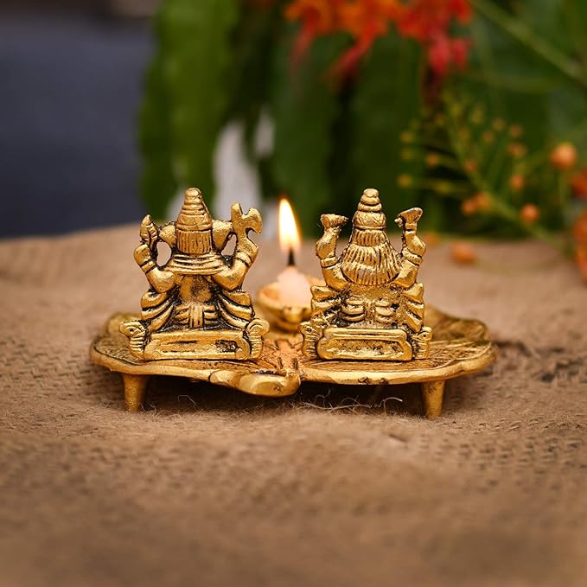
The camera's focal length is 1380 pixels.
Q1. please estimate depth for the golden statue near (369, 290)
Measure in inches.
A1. 22.7 in

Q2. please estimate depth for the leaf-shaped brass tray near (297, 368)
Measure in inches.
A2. 22.0 in

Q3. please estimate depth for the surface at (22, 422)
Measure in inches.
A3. 21.4 in

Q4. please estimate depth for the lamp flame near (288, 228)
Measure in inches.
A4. 24.2 in

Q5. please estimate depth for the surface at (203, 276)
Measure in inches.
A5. 22.7 in

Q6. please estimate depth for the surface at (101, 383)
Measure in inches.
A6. 23.5 in

